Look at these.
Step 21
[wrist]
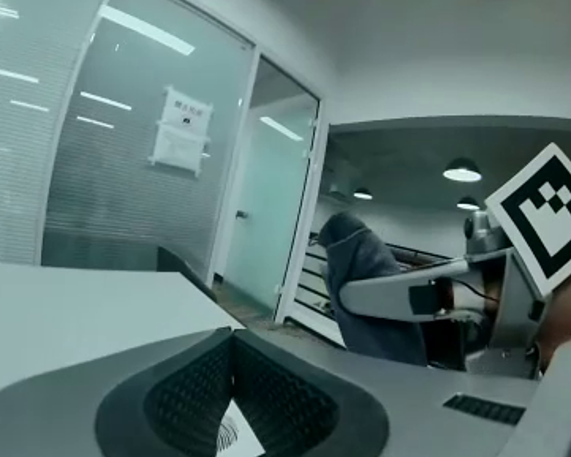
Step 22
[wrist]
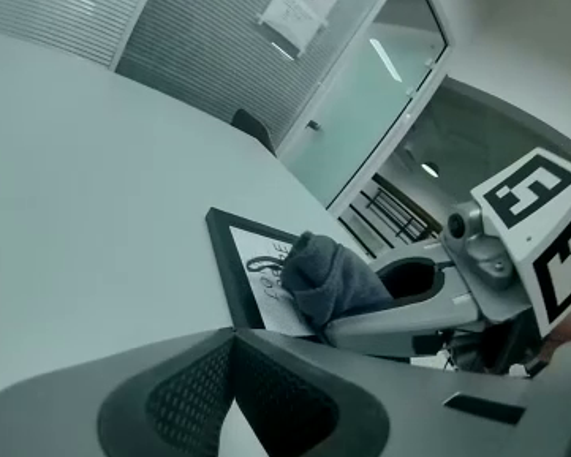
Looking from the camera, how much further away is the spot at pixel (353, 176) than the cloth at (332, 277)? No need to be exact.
It's 2.2 meters farther away.
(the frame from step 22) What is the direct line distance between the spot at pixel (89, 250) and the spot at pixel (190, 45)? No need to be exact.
Straight line: 1.3 meters.
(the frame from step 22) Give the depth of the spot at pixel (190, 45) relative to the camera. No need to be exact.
Approximately 0.9 meters.
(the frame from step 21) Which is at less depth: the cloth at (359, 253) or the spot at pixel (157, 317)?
Looks like the cloth at (359, 253).
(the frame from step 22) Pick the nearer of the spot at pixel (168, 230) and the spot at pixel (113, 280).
The spot at pixel (113, 280) is nearer the lens.
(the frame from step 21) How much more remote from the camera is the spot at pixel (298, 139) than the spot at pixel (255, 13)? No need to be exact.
1.0 meters farther.
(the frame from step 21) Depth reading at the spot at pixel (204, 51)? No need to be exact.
Depth: 1.4 meters.
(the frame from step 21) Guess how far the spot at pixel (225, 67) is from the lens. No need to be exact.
It's 1.5 meters away.
